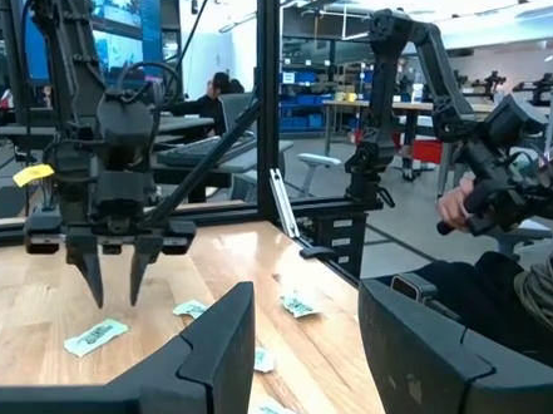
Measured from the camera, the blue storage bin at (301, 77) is two hundred one inches away.
